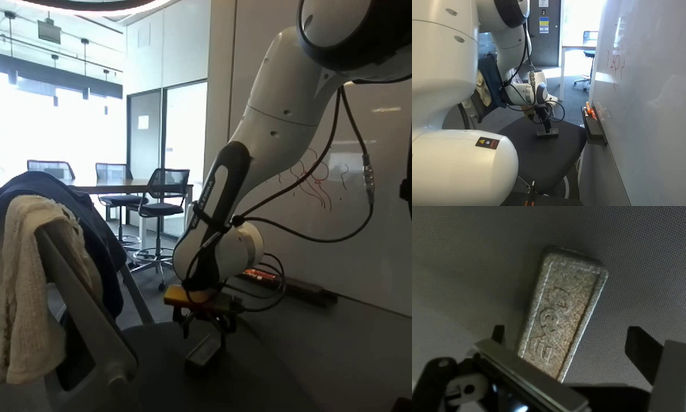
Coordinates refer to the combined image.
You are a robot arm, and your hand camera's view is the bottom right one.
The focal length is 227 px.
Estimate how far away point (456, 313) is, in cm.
22.1
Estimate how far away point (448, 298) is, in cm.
21.3
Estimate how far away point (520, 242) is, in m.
0.186
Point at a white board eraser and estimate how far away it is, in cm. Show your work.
Location: (562, 307)
Opposite edges: (531, 300), (587, 324)
Size in pixels = √((587 - 531)² + (324 - 300)²) = 61 px
Real size ≈ 4.9 cm
Distance = focal length × real size / size in pixels = 227 × 4.9 / 61 = 18.2 cm
